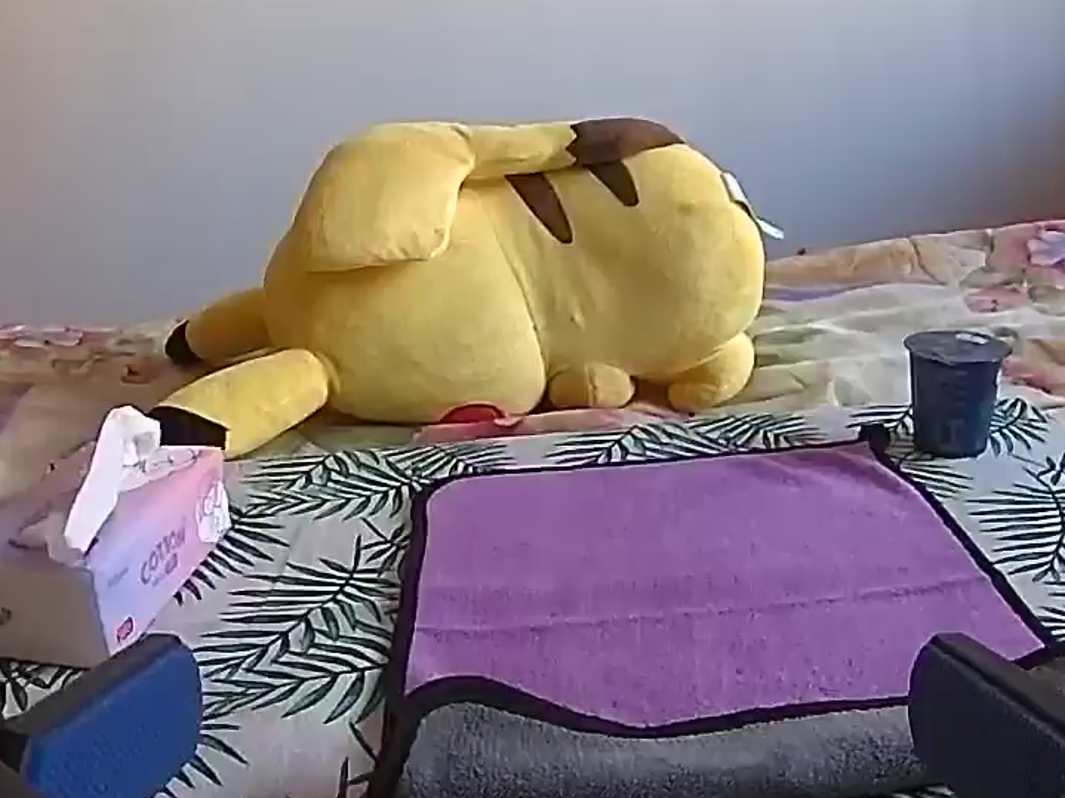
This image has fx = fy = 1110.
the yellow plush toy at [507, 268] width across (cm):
21.5
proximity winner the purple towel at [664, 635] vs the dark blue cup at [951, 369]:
purple towel
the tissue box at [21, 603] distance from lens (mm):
459
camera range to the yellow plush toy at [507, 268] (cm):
81.1
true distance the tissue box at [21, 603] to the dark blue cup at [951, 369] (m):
0.531
